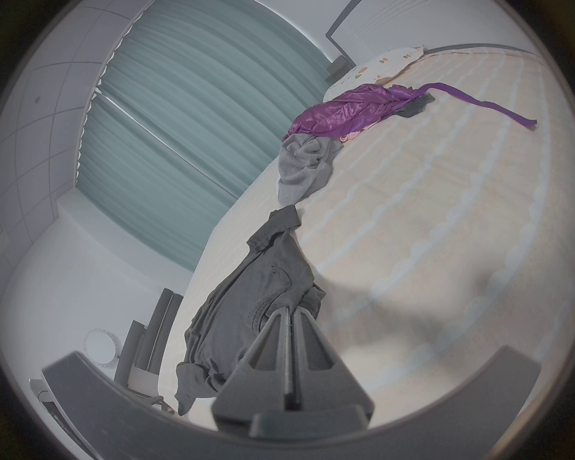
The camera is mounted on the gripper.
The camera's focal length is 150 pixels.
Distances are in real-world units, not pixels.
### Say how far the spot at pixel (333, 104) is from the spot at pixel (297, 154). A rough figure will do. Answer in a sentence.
The spot at pixel (333, 104) and the spot at pixel (297, 154) are 22 centimeters apart.

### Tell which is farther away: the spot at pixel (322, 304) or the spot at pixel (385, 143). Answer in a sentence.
Between the spot at pixel (322, 304) and the spot at pixel (385, 143), the greater distance from the camera belongs to the spot at pixel (385, 143).

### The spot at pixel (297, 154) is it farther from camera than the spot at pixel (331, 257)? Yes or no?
yes

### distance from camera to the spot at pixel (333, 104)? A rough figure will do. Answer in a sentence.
The range from the camera to the spot at pixel (333, 104) is 36 centimeters.

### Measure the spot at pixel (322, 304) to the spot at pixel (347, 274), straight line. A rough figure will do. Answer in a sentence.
Going straight from the spot at pixel (322, 304) to the spot at pixel (347, 274) covers 5 centimeters.

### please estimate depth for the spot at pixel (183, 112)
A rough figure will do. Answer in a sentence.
The z-distance from the camera to the spot at pixel (183, 112) is 110 centimeters.

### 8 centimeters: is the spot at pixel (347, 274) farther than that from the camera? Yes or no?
yes

